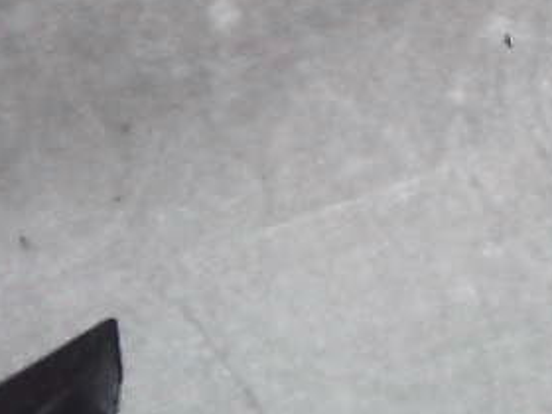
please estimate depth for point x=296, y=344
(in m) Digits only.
0.262
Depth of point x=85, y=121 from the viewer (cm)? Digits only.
26.2
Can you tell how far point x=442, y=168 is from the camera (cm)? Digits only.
25.0
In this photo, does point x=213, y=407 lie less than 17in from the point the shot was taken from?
yes
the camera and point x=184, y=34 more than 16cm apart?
yes
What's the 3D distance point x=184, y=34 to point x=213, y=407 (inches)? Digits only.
4.2
